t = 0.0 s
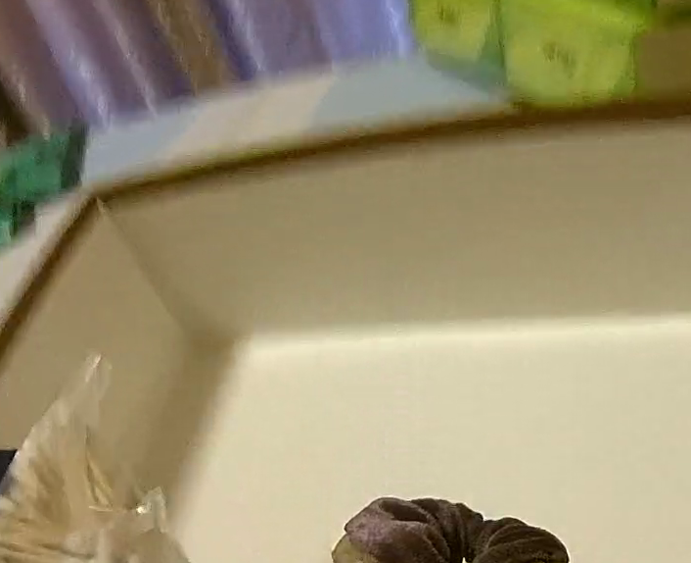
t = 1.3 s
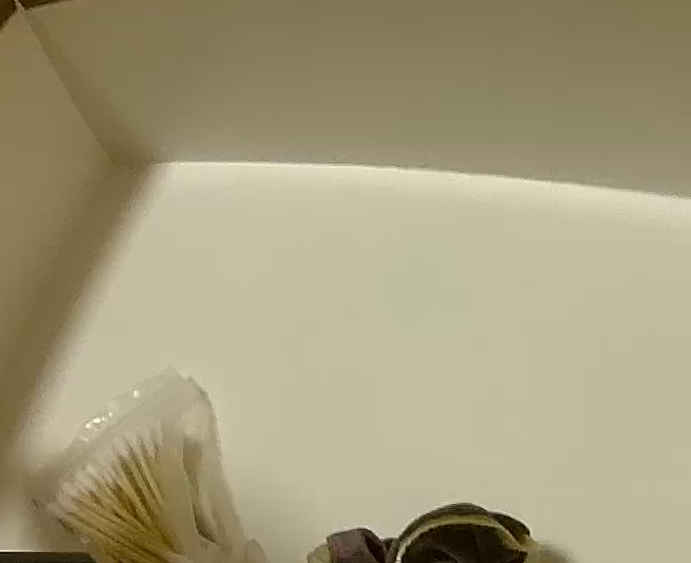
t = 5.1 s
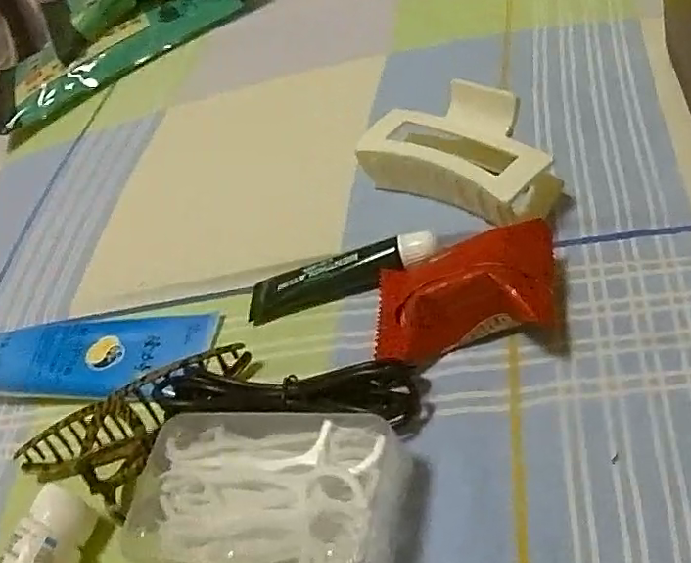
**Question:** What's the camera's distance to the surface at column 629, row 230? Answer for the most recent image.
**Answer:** 27 cm

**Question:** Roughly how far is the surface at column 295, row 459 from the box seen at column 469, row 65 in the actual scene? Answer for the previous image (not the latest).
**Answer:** 15 cm

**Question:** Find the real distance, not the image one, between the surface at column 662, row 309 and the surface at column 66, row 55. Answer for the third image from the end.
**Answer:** 162 cm

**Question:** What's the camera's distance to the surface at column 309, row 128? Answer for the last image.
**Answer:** 39 cm

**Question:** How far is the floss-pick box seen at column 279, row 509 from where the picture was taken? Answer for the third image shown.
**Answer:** 21 cm

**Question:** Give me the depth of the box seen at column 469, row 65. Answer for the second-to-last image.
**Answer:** 25 cm

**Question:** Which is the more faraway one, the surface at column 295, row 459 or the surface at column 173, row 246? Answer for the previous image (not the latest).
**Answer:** The surface at column 173, row 246

